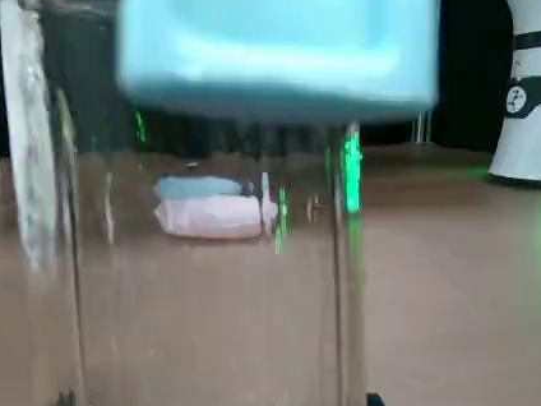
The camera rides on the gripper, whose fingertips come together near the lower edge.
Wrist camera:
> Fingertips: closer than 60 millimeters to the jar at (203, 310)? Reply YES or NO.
YES.
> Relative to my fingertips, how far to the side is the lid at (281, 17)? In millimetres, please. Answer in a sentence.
Centering the tool tip on the lid at (281, 17) calls for a sideways translation of 15 millimeters to the right.
